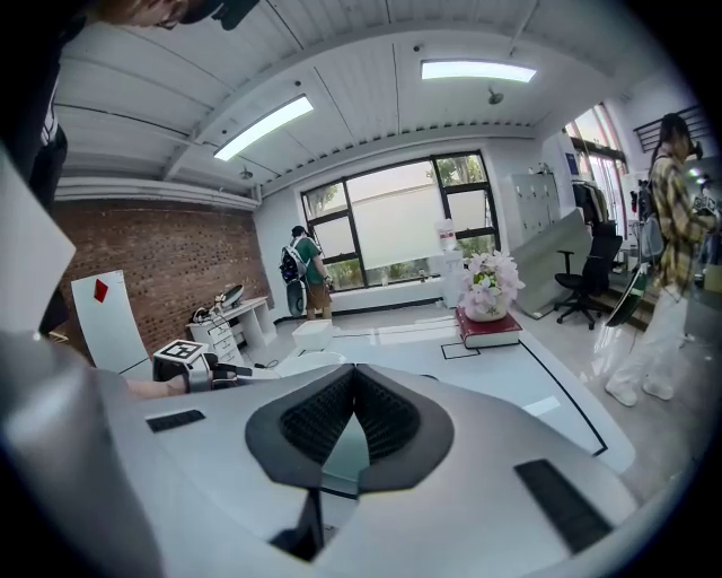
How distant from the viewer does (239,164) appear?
2011mm

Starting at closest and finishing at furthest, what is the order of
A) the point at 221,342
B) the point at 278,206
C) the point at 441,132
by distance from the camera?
the point at 221,342 < the point at 441,132 < the point at 278,206

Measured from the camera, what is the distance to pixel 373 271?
3168 mm

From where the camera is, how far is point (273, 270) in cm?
337.2

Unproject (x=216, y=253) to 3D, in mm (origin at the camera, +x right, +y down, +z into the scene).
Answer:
(-2391, -505, 2353)

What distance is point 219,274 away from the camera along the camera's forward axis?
7.819ft

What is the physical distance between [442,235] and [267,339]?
3178 mm

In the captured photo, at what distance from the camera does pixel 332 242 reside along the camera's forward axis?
3249 millimetres

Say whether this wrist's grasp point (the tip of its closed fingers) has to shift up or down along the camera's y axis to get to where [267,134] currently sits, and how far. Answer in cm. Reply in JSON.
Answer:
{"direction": "up", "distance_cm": 198.1}

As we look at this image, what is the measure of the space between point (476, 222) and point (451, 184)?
808 millimetres

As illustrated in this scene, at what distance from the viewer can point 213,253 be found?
230.7cm

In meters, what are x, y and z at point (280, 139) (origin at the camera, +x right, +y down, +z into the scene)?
(-1.077, -1.987, 1.811)

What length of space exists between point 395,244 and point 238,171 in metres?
2.998

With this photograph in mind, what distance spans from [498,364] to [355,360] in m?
0.380

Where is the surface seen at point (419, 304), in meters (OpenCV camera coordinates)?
(1.027, 0.351, 2.786)

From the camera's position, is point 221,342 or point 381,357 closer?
point 381,357

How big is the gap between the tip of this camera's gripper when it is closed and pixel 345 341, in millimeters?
535

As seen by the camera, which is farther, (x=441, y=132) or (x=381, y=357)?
(x=441, y=132)

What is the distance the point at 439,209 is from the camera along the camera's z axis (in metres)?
2.670

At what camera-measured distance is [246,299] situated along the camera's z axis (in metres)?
2.854

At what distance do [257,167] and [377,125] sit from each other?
6.655 feet

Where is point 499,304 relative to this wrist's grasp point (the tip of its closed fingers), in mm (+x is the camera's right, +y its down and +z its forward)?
(403, 5, 293)

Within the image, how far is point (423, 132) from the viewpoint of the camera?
210.8 centimetres

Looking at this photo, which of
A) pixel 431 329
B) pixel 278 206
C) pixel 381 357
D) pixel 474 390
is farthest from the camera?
pixel 278 206

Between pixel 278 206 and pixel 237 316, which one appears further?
pixel 278 206

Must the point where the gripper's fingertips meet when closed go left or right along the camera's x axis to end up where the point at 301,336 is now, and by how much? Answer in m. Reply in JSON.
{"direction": "left", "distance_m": 0.199}

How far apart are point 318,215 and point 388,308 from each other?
225.2 centimetres
